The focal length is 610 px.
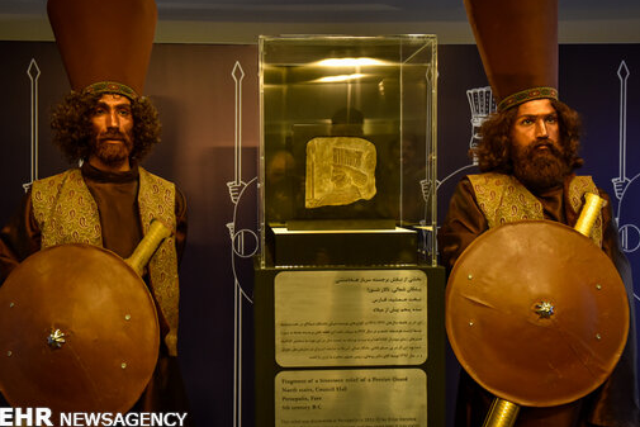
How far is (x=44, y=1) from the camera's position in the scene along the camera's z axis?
2855 millimetres

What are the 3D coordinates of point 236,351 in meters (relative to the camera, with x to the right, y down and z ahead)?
(-0.38, 0.62, 2.78)

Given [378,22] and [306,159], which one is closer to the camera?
[306,159]

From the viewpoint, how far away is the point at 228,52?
9.05ft

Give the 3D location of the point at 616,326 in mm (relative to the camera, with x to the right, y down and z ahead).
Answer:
(811, 308, 1645)

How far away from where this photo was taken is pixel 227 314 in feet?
9.12

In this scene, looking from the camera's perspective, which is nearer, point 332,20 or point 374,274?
point 374,274

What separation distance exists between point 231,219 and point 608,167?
1.76m

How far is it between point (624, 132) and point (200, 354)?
2192 millimetres

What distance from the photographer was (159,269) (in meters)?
2.06

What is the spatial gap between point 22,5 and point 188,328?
65.6 inches

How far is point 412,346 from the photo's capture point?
1.59 m

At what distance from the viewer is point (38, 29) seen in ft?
9.49

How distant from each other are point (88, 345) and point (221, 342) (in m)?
1.13

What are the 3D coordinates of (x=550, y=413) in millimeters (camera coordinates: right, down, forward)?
(681, 591, 1784)

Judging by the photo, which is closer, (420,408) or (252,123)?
(420,408)

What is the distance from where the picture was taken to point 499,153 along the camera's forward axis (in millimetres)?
2010

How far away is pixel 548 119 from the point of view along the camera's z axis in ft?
6.32

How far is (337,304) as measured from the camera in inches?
62.0

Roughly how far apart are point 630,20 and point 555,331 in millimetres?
2035

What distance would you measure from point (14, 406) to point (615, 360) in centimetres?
164
